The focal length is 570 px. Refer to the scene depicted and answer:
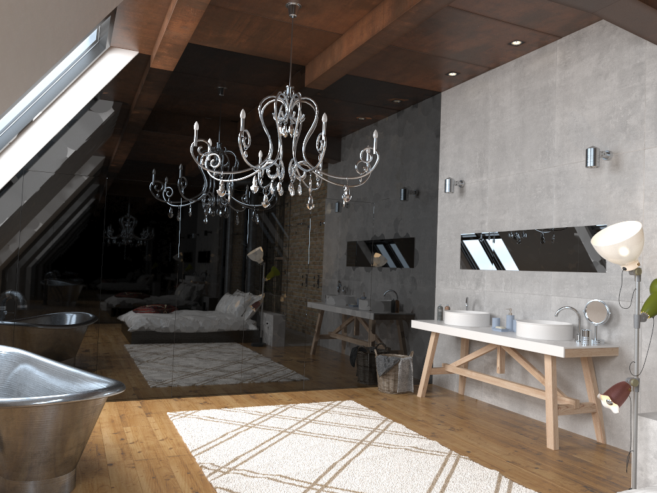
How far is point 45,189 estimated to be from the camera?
490 centimetres

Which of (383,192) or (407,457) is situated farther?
(383,192)

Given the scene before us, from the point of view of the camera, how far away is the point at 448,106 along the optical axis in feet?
21.2

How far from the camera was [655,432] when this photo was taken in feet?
10.3

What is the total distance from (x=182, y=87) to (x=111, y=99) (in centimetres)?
65

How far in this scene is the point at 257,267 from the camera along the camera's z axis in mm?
5663

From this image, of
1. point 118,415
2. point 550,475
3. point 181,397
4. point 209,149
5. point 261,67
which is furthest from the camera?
point 261,67

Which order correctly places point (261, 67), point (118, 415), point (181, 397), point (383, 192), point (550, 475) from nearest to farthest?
1. point (550, 475)
2. point (118, 415)
3. point (181, 397)
4. point (261, 67)
5. point (383, 192)

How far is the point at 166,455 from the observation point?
3.72m

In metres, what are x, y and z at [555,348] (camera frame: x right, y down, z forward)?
(1.66, 0.74, 4.14)

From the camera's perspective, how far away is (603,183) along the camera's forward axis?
452 cm

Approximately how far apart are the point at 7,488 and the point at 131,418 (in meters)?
1.66

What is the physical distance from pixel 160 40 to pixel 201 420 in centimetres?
309

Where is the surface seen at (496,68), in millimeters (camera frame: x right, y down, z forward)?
(1699, -1803, 5763)

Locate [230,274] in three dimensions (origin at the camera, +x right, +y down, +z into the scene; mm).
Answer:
(-955, 272, 5553)

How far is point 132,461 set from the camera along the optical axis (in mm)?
3579

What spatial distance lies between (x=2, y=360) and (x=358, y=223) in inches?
140

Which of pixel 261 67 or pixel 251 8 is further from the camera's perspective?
pixel 261 67

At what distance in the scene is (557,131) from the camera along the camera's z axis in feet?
16.3

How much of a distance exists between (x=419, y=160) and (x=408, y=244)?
38.2 inches

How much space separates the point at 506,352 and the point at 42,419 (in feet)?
13.3

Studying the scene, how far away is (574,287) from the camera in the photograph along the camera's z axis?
15.5 feet
